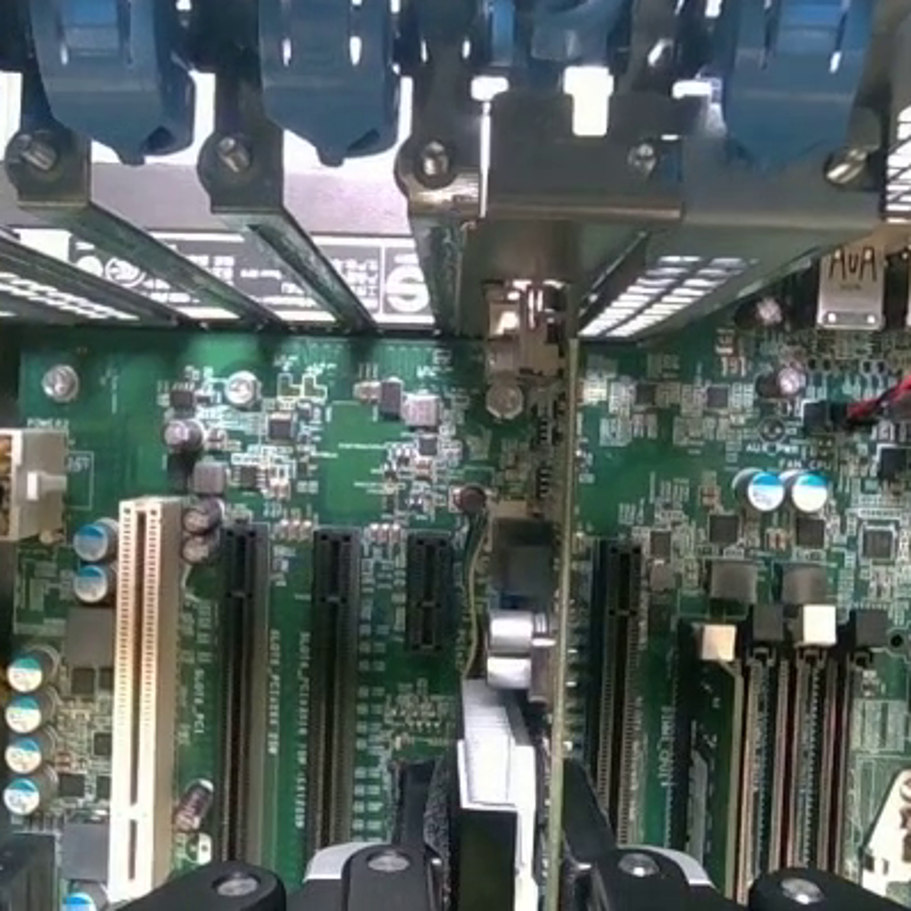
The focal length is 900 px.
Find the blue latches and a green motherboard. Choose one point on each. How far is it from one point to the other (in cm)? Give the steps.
Blue latches: at (333, 40), depth ≈ 7.6 cm
Green motherboard: at (312, 408), depth ≈ 20.3 cm
Gap in the image plane ≈ 3.1 cm
Depth gap = 20.3 - 7.6 = 12.7 cm
Straight-line distance = √(gap in the image plane² + depth gap²) = √(3.1² + 12.7²) = 13.1 cm
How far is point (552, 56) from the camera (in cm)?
8.4
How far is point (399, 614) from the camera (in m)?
0.203
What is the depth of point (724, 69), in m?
0.078
